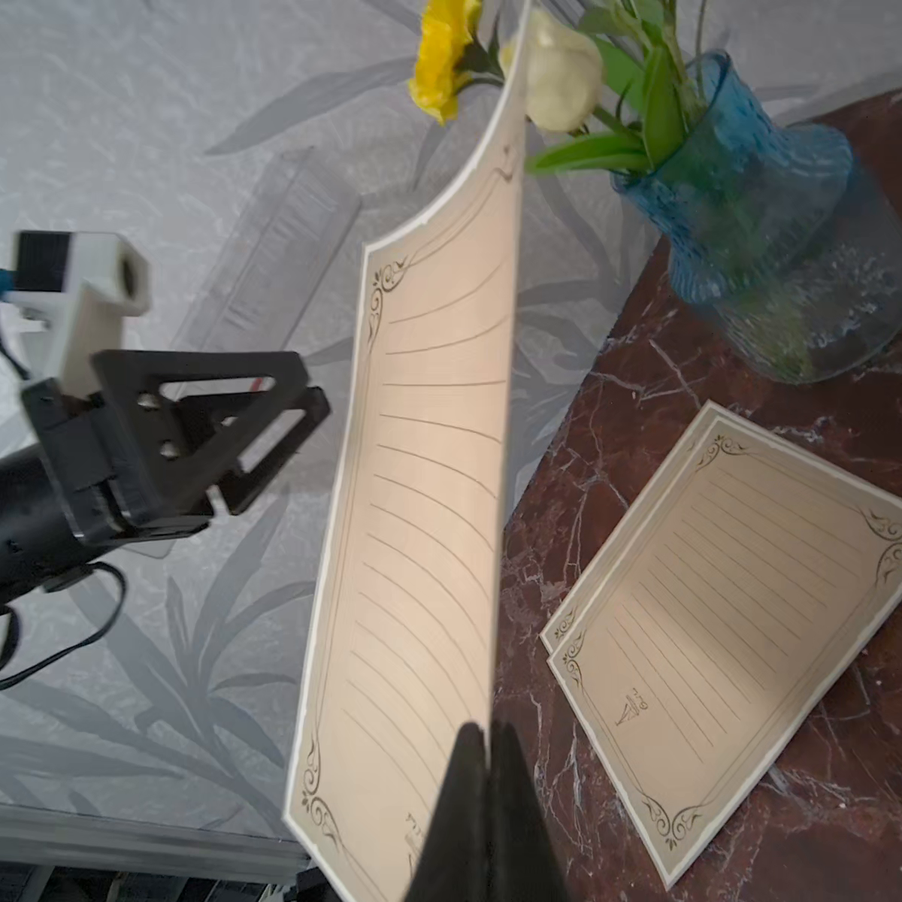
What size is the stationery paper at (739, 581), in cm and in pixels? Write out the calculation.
Physical size ~ 25.6 cm
Edges: (600, 759), (832, 465)
Apparent size = sqrt((832 - 600)**2 + (759 - 465)**2) = 375 px
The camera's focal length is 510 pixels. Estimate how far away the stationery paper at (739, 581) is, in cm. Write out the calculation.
Depth = focal length * physical size / apparent size = 510 * 25.6 / 375 = 34.8 cm
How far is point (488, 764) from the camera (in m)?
0.08
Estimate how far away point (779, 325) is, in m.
0.33
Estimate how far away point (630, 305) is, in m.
0.60
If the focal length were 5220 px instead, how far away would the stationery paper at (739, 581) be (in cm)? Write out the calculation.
Depth = focal length * physical size / apparent size = 5220 * 25.6 / 375 = 356.4 cm
